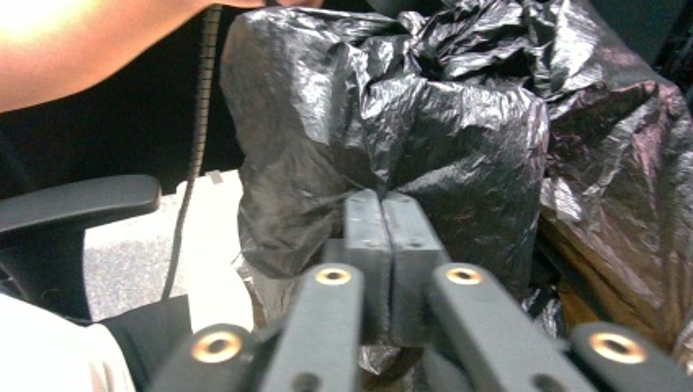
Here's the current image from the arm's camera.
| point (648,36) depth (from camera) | 134.1cm. |
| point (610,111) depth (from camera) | 12.7cm. |
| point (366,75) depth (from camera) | 11.8cm. |
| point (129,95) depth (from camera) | 111.1cm. |
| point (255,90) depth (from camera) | 13.8cm. |
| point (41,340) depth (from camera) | 30.5cm. |
